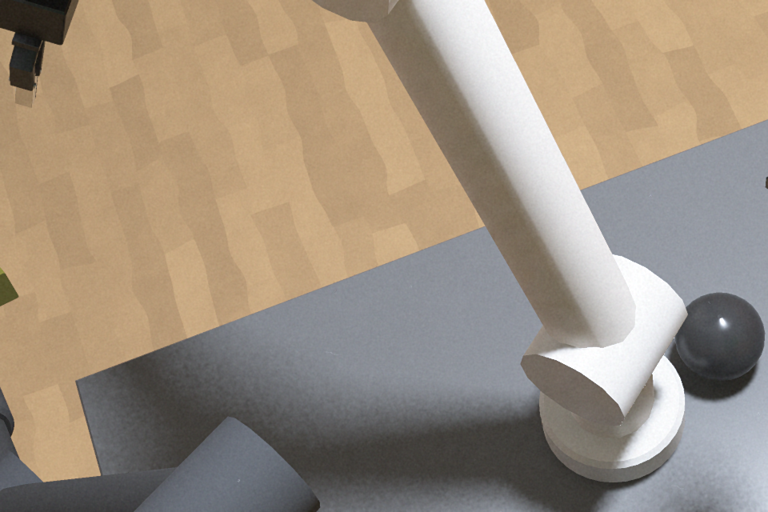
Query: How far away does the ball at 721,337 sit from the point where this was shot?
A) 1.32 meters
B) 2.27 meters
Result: A
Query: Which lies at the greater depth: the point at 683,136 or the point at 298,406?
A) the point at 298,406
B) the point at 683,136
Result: B
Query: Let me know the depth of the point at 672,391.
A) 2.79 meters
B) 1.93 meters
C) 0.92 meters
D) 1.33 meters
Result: D
